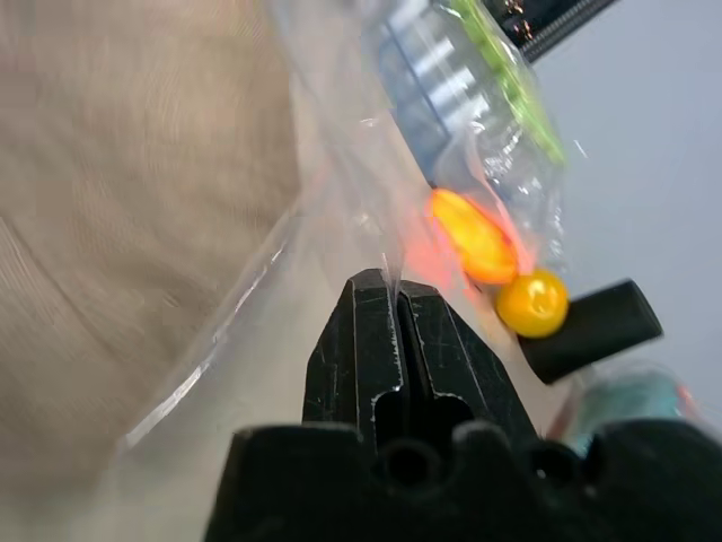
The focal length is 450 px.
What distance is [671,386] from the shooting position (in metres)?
0.377

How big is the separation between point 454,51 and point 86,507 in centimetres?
46.2

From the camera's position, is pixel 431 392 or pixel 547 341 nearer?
pixel 431 392

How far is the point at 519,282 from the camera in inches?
16.00

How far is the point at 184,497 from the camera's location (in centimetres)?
13.2

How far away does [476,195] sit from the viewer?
409mm

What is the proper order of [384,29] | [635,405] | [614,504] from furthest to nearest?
[384,29]
[635,405]
[614,504]

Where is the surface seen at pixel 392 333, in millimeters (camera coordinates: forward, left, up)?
(73, -6, -10)

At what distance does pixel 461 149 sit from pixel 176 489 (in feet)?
1.238

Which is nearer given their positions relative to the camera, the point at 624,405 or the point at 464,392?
the point at 464,392

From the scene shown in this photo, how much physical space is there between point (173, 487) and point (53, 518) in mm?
30

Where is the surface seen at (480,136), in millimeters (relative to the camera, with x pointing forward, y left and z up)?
(422, -116, 126)

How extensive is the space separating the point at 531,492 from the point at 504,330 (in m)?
0.391

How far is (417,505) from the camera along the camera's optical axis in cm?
5.1

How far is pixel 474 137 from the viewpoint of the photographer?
423 millimetres

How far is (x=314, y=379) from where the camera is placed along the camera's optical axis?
6.7cm

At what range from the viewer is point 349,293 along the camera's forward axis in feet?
0.279
